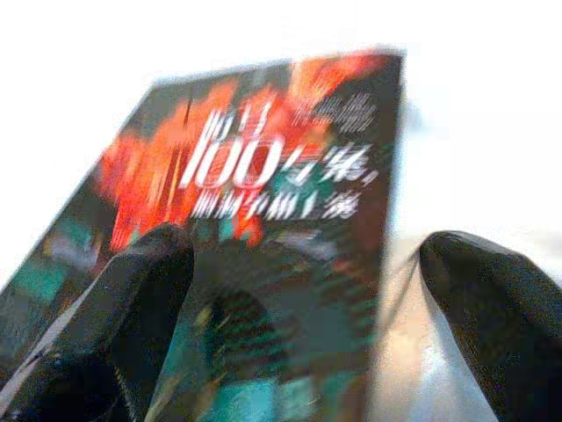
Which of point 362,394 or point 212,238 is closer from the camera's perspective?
point 362,394

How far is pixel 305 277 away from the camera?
0.10 meters

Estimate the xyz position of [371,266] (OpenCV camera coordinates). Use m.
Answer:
(0.025, 0.016, 0.099)

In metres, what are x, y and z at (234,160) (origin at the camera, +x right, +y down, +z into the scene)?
(-0.018, -0.018, 0.135)

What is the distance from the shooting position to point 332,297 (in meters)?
0.10

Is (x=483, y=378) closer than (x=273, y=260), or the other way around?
(x=483, y=378)

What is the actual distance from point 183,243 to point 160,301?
1.8 centimetres

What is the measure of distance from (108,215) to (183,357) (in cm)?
6.6

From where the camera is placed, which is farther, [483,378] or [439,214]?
[439,214]

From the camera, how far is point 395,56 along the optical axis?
13.8cm

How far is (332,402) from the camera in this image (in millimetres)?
84

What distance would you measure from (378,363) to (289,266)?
3.6 cm

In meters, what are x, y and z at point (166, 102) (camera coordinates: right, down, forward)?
(-0.056, -0.052, 0.175)

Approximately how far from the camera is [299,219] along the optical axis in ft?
0.36

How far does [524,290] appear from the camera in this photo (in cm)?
6.5

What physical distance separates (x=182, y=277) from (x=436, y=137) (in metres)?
0.11

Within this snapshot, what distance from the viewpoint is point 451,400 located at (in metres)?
0.09

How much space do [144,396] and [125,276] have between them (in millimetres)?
24

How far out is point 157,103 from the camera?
177 millimetres

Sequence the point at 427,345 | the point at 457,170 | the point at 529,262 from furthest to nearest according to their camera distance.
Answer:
1. the point at 457,170
2. the point at 427,345
3. the point at 529,262

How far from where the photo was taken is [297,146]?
130mm

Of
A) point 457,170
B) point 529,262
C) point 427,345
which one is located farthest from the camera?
point 457,170

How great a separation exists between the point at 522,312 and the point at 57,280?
0.450 feet
